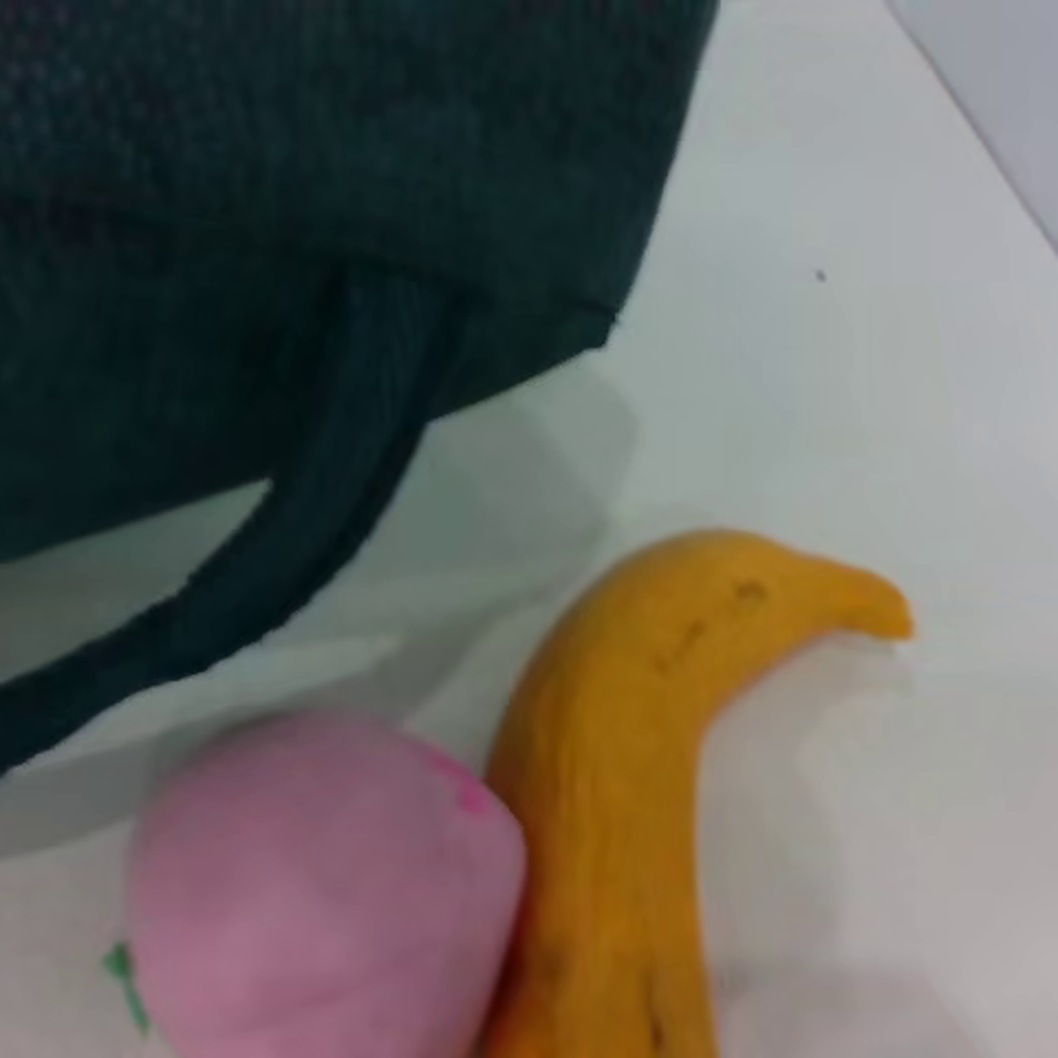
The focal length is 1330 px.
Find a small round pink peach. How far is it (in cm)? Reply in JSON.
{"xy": [327, 913], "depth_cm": 20.7}
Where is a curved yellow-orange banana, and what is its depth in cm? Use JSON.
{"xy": [655, 796], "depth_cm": 23.2}
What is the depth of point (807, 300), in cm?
35.4
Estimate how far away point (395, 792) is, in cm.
22.1
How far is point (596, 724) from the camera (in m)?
0.238
